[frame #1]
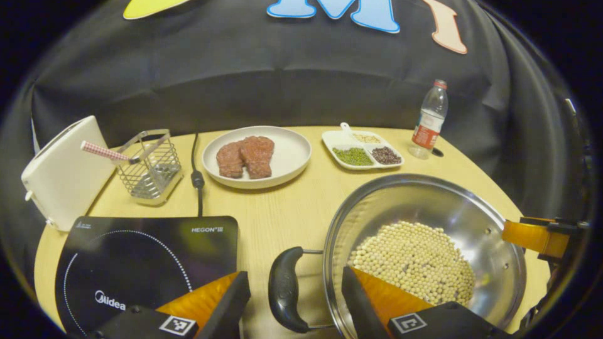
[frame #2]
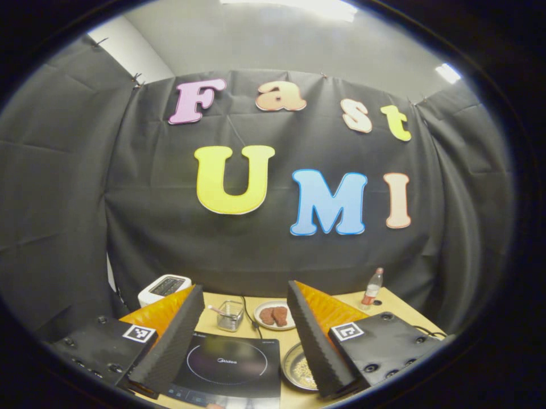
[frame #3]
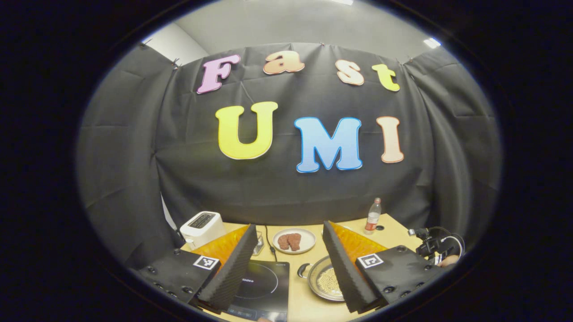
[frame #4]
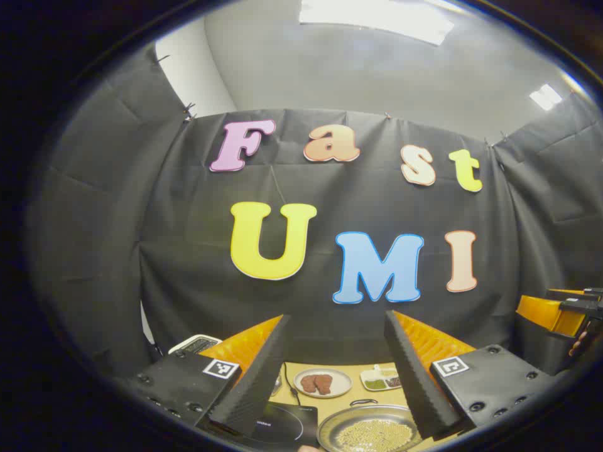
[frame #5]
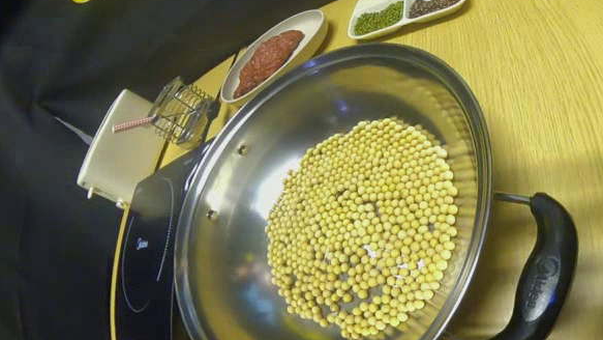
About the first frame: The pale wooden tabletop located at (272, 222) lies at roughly 27 cm from the camera.
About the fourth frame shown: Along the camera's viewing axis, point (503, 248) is 65 cm out.
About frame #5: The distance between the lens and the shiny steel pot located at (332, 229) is 25 cm.
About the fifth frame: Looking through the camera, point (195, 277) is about 28 cm away.
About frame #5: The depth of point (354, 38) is 38 cm.
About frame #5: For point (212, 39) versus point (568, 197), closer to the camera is point (568, 197).
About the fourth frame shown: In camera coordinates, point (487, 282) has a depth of 64 cm.
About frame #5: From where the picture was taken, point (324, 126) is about 30 cm away.
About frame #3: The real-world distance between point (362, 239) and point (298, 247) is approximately 59 cm.
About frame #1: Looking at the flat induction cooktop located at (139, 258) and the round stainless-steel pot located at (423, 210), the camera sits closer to the flat induction cooktop.
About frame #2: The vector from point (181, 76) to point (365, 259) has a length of 159 cm.
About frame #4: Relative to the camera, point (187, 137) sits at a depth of 94 cm.
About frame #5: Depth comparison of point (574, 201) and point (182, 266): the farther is point (182, 266).
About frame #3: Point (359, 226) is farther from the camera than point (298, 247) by 12 cm.
